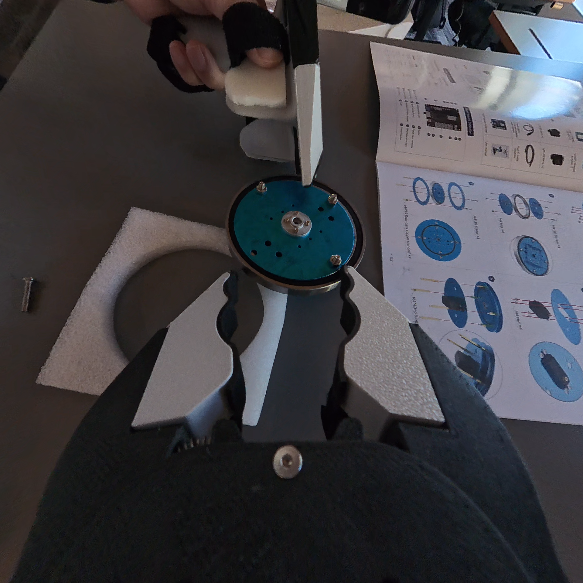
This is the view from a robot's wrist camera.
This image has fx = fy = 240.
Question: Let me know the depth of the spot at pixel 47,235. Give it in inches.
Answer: About 6.7 in.

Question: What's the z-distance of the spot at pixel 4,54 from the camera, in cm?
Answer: About 156.3 cm from the camera.

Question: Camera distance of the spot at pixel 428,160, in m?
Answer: I'd say 0.233 m.

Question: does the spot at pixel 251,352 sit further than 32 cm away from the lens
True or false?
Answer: False.

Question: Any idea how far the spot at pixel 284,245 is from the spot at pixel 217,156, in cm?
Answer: 12.2 cm or so.

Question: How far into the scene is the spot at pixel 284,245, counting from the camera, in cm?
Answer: 15.4 cm, roughly.

